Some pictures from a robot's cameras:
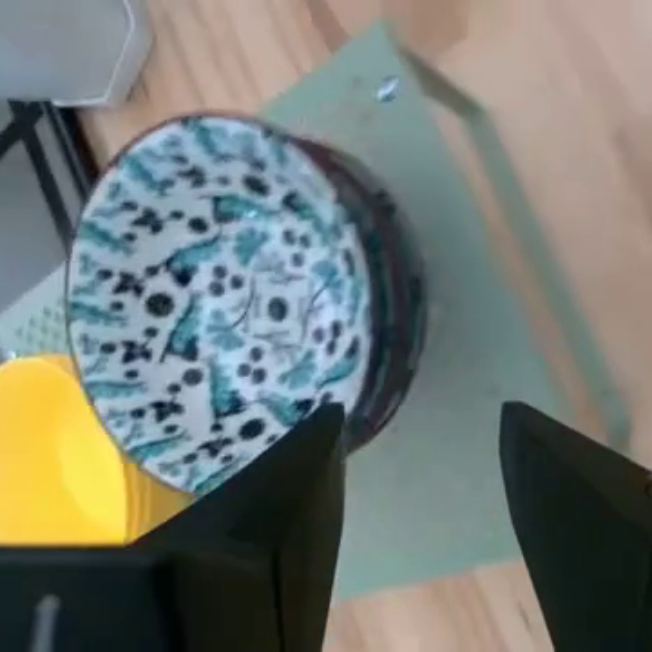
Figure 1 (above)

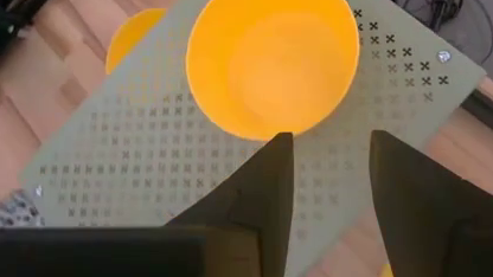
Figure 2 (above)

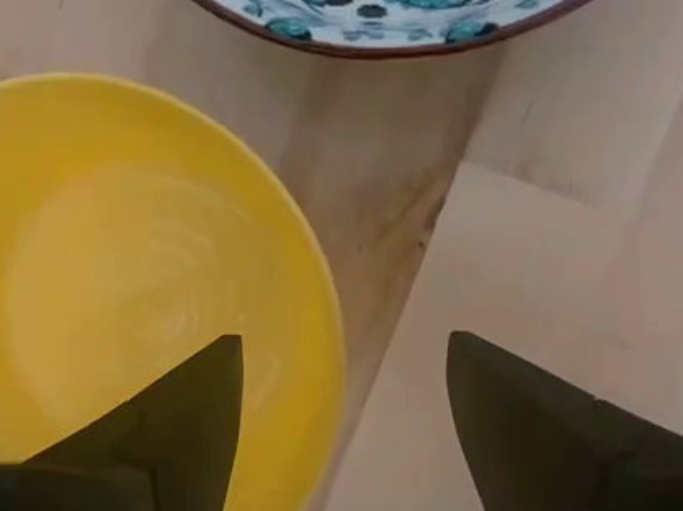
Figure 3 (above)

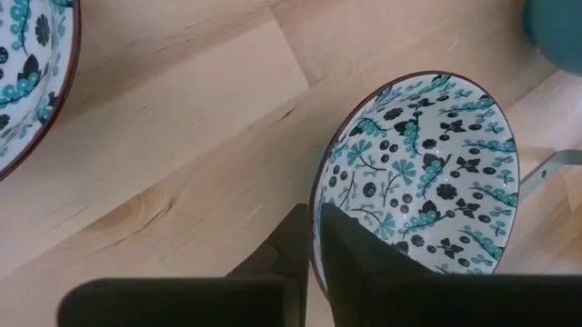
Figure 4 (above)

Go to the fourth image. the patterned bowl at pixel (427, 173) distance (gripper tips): 3.9in
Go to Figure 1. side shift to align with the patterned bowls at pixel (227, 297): Left by 2.7in
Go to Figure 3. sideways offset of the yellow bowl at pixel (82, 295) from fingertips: Left by 2.9in
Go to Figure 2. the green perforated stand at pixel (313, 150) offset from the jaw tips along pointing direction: 5.8in
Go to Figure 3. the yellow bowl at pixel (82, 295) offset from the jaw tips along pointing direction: 1.8in
